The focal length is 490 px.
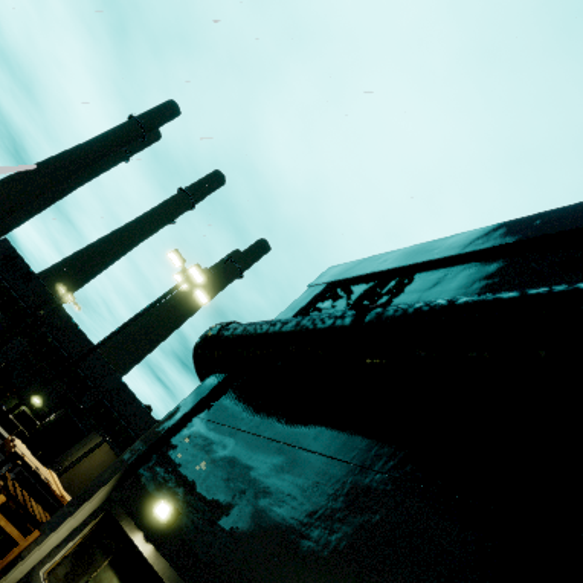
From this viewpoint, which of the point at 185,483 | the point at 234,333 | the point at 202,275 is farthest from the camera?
the point at 202,275

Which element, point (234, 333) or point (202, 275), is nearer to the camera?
point (234, 333)

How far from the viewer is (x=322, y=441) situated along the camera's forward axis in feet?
22.9

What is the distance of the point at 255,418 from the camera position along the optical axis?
8.94m

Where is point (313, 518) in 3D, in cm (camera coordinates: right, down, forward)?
(26, 270, 565)

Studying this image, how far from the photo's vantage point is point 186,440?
9.91 meters

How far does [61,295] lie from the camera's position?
45.6m

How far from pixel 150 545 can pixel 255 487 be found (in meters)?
1.92

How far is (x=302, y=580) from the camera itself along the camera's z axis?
193 inches

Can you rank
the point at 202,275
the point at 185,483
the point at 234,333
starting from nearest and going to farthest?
the point at 185,483 → the point at 234,333 → the point at 202,275

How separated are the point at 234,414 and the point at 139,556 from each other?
3.12 metres

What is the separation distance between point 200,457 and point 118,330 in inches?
392

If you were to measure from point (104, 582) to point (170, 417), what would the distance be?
4.17 metres

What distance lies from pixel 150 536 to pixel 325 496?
10.9 feet

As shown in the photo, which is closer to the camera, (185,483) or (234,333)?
(185,483)

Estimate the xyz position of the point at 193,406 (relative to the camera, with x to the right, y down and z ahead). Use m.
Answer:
(-2.24, 2.64, 10.86)

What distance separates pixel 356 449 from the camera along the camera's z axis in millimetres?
6361

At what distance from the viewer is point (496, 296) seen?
5098 millimetres

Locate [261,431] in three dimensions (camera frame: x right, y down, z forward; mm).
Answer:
(-529, 2461, 8364)

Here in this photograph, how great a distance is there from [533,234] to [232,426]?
20.9ft

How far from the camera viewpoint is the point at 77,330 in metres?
46.8

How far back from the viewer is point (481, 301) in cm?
514
